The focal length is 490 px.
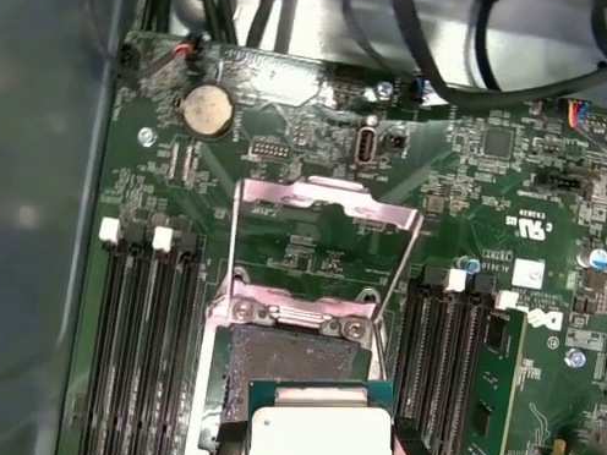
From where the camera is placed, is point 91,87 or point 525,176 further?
point 525,176

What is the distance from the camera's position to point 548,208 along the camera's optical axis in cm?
21.0

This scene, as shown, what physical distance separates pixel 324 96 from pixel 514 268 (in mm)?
109

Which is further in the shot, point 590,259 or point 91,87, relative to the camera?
point 590,259

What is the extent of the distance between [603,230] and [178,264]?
0.596 feet

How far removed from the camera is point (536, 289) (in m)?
0.21

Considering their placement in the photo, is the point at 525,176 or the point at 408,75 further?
the point at 525,176

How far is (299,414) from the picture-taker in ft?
0.47

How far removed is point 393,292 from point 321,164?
0.06m

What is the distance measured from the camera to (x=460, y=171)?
0.21m

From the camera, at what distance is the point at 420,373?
202mm

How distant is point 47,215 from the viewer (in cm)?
16.4

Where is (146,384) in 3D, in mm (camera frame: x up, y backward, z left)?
(-65, -197, 65)

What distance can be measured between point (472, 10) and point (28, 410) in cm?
24.7

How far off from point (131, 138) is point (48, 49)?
0.184ft

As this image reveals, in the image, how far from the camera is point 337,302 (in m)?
0.19

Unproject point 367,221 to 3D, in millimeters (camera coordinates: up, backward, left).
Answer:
(2, -205, -27)

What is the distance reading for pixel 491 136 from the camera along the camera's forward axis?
0.21m

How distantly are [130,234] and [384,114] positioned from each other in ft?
0.37

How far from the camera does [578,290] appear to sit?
0.21 metres

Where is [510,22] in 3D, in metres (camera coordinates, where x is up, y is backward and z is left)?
(0.093, -0.224, -0.094)
